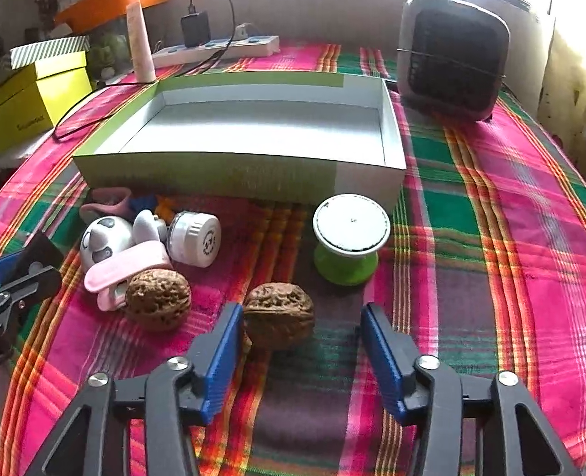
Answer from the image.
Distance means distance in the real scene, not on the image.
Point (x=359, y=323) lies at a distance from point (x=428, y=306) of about 37 mm.
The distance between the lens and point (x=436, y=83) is 227 mm.
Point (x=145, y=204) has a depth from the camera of 153 mm.
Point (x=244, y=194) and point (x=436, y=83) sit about 226 mm from each other.
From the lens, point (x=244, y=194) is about 170 mm away.
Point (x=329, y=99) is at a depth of 248 mm.
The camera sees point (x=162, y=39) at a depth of 518 mm.
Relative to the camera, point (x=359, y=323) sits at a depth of 123 mm.
